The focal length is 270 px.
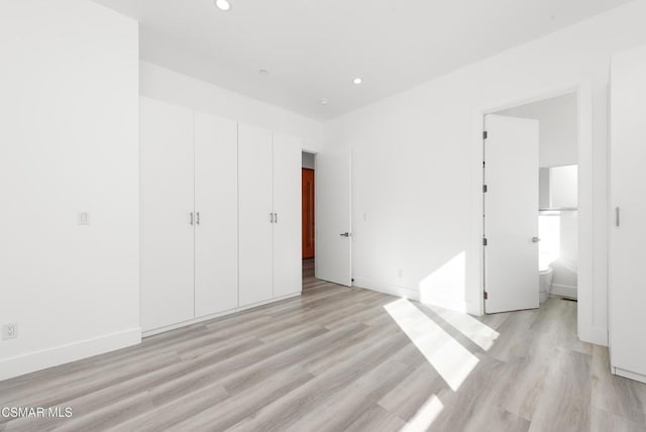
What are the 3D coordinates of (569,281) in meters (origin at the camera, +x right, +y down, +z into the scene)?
(3.48, 0.92, 3.76)

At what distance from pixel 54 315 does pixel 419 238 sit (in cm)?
383

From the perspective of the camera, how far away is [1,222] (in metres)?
1.93

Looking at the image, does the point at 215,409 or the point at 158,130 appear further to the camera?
the point at 158,130

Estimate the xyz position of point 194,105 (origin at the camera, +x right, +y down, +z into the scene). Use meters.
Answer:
(-1.68, -1.44, 3.48)

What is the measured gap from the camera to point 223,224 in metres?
3.23

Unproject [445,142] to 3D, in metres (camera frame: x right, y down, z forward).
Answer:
(1.57, -0.94, 3.42)

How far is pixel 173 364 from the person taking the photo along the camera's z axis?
7.04ft

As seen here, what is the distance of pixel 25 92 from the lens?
79.8 inches

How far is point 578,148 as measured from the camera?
250 cm

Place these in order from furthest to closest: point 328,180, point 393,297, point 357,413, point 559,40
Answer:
point 328,180
point 393,297
point 559,40
point 357,413

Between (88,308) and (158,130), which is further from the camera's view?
(158,130)

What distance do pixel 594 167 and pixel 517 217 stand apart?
103 centimetres

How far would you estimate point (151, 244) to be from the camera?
8.84 feet

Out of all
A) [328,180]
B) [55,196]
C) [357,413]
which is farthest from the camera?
[328,180]

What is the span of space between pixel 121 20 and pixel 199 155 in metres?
1.32

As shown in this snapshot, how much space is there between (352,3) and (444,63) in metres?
1.49

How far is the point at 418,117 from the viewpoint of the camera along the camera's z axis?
370 centimetres

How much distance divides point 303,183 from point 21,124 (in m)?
5.58

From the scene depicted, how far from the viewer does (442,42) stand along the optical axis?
2.80 metres

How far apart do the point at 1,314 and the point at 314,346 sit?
7.68 feet

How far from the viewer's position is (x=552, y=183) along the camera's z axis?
155 inches

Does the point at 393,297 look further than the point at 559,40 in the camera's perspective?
Yes
